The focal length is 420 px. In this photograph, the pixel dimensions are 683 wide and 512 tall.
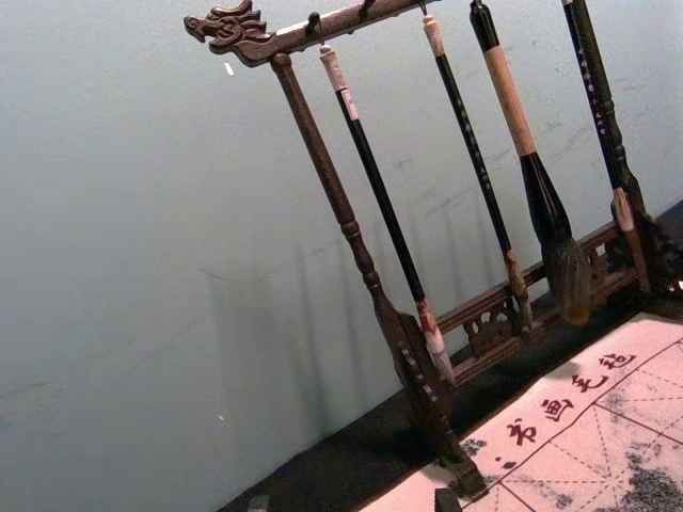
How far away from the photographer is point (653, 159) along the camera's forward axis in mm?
497

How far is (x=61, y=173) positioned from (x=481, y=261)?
0.387m

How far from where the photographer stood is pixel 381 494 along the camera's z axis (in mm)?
247

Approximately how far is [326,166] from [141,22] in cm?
21.4

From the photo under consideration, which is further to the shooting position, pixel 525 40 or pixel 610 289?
pixel 525 40

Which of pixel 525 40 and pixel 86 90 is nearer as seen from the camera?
pixel 86 90

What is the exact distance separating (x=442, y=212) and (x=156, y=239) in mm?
268

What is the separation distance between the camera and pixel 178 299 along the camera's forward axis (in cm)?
36.1

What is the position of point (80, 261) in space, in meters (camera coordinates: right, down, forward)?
(-0.211, 0.010, 0.335)

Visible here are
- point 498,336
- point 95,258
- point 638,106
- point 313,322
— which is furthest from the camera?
point 638,106

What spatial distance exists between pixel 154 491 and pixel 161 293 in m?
0.178

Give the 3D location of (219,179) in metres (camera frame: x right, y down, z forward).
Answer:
(-0.106, -0.060, 0.360)

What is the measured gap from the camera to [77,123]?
1.041 ft

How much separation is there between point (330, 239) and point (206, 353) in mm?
151

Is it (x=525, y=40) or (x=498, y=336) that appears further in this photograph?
(x=525, y=40)

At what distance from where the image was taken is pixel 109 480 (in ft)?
1.177

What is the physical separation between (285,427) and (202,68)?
1.069 feet

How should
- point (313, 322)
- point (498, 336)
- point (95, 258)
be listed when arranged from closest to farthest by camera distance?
point (498, 336) < point (95, 258) < point (313, 322)

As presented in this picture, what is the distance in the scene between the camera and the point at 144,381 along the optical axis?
1.181 ft

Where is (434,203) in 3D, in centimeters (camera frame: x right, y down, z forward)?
(9.2, -4.7, 42.2)

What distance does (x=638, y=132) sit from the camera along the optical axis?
0.488 meters

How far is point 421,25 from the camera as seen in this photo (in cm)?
39.7

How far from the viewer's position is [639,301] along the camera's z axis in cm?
29.6
